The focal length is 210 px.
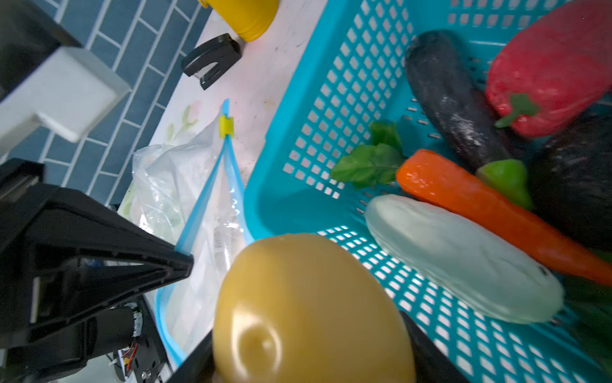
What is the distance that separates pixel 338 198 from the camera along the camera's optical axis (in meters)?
0.222

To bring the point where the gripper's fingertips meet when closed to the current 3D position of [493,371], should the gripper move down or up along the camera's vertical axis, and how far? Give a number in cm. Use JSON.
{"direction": "down", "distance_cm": 3.5}

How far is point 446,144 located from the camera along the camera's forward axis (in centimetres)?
19.0

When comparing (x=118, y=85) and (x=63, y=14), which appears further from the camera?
(x=63, y=14)

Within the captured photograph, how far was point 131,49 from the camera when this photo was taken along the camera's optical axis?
0.440 metres

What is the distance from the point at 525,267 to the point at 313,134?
16.1cm

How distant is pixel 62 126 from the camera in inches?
3.09

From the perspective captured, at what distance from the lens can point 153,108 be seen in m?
0.511

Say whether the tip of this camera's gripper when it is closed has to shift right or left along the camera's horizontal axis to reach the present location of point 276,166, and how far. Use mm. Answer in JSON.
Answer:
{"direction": "left", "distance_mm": 26}

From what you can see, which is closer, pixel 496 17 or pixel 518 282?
pixel 518 282

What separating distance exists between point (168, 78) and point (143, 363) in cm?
54.1

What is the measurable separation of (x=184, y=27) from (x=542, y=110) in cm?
63.3

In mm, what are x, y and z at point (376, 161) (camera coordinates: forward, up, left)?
(197, 33, -60)

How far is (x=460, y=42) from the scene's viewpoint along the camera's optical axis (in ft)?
0.671

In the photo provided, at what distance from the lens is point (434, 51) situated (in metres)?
0.178

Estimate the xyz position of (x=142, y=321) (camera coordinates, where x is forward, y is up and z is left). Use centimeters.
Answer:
(36.4, -19.1, 28.6)

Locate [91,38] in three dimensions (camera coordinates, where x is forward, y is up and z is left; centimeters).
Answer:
(39.5, 27.7, 40.1)

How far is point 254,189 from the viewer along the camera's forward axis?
0.527ft

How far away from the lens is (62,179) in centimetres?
45.5

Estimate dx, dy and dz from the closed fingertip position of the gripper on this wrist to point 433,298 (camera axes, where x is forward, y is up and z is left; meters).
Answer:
(0.055, -0.013, -0.085)

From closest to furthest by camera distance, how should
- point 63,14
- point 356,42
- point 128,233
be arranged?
point 128,233
point 356,42
point 63,14

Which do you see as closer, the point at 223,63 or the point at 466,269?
the point at 466,269

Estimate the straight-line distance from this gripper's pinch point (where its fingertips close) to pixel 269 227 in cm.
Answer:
7.4

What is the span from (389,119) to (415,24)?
3.20 inches

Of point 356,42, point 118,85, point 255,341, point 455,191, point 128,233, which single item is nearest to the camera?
point 255,341

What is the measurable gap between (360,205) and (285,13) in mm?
317

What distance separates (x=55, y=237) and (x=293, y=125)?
140mm
